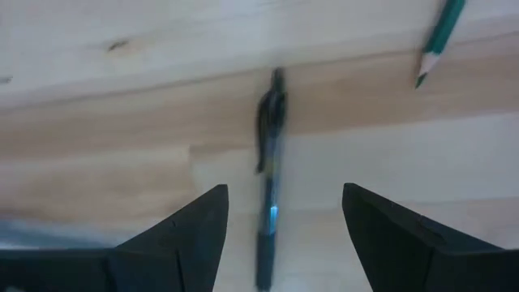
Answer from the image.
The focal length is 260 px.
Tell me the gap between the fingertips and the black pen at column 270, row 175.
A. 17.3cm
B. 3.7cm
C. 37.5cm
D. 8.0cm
B.
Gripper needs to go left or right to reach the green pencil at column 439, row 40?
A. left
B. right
B.
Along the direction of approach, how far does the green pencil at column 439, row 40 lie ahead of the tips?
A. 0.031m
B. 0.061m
A.
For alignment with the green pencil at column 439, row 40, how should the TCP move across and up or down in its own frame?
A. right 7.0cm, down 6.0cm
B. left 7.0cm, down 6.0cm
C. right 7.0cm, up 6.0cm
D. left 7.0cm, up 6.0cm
C.
